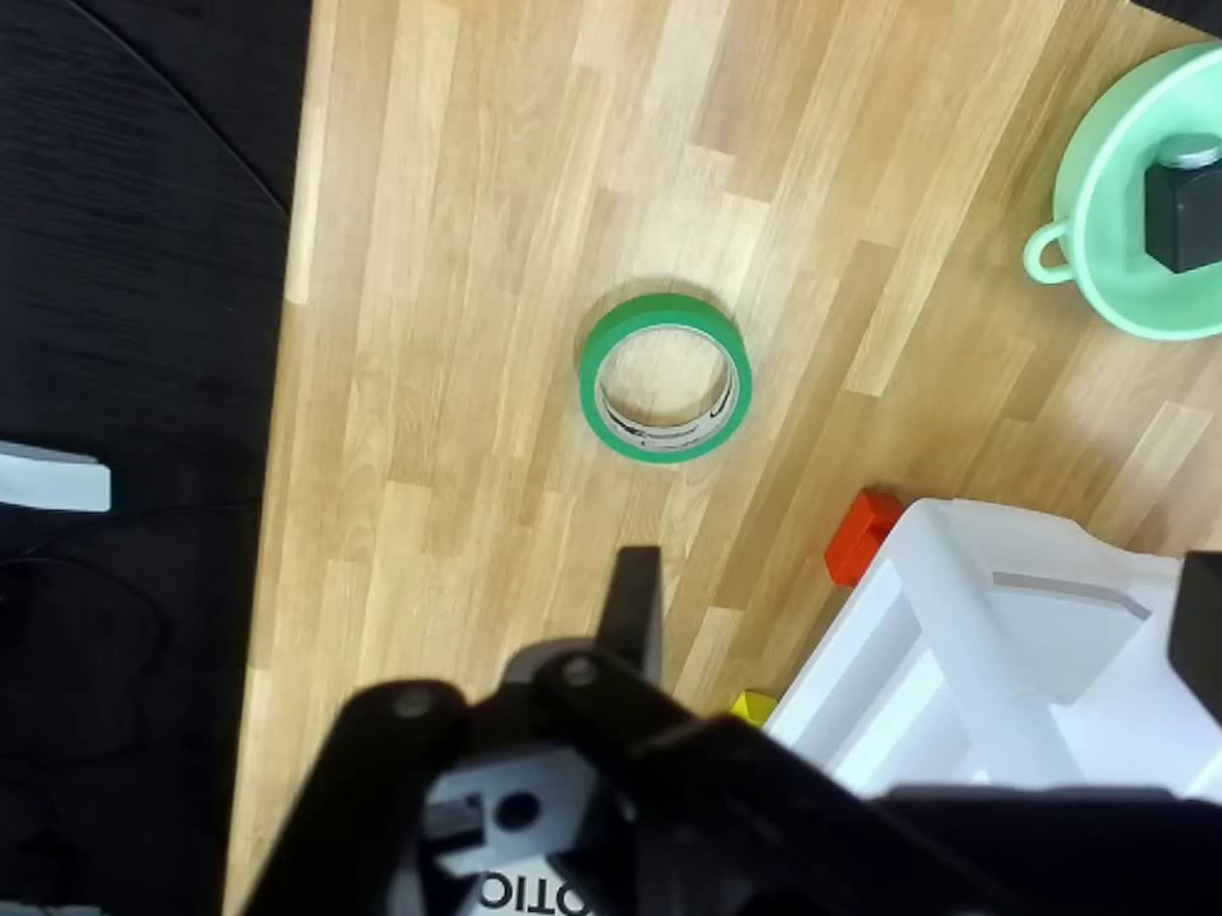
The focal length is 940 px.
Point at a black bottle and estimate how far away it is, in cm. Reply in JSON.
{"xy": [1189, 177], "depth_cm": 50.3}
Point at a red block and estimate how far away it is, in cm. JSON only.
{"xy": [875, 509], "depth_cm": 62.4}
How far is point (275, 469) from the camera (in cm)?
57.3
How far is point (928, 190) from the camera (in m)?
0.527
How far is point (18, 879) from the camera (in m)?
1.867
